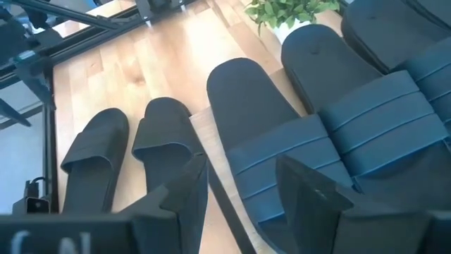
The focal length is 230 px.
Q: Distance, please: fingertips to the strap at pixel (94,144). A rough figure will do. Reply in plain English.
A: The distance separating the strap at pixel (94,144) from the fingertips is 39 centimeters.
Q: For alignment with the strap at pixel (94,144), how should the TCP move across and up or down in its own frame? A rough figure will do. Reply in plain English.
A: The in-plane displacement from the gripper axis to the strap at pixel (94,144) amounts to 25 centimeters left and 12 centimeters down.
